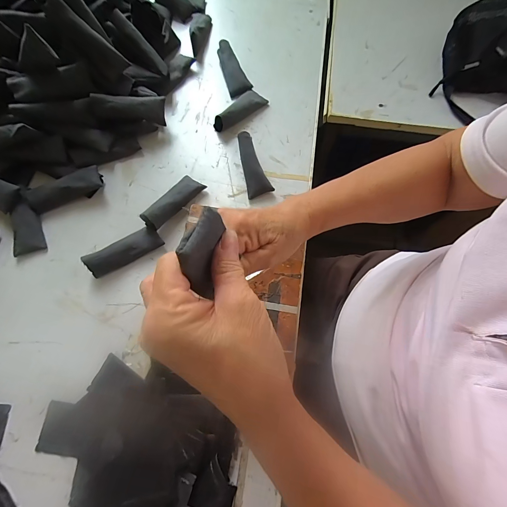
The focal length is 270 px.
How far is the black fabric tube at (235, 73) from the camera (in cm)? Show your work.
Edges: (220, 40), (247, 91)
Real size ~ 10.5 cm
Size in the image = sqrt((247 - 220)**2 + (91 - 40)**2) = 58 px
Distance from the camera = focal length * real size / size in the image = 270 * 10.5 / 58 = 48.9 cm
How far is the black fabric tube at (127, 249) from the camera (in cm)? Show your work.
Edges: (87, 269), (159, 235)
Real size ~ 11.3 cm
Size in the image = sqrt((159 - 87)**2 + (269 - 235)**2) = 80 px
Distance from the camera = focal length * real size / size in the image = 270 * 11.3 / 80 = 38.1 cm
